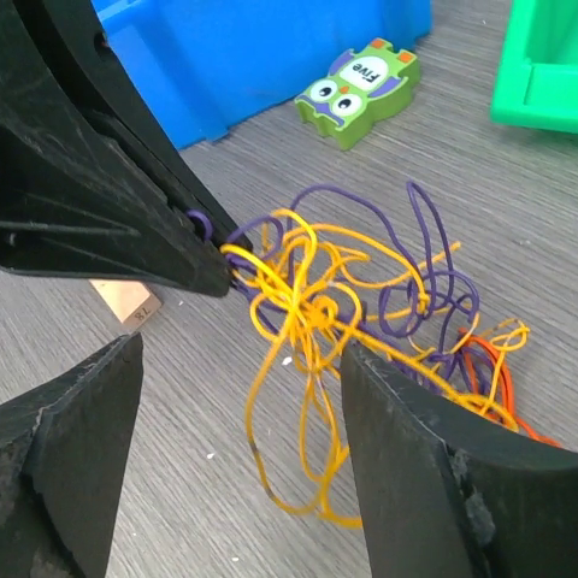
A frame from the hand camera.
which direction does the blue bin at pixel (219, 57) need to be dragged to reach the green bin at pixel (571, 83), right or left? right
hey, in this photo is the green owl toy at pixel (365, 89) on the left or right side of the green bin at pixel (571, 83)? left
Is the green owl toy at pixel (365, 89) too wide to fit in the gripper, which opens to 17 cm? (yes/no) no
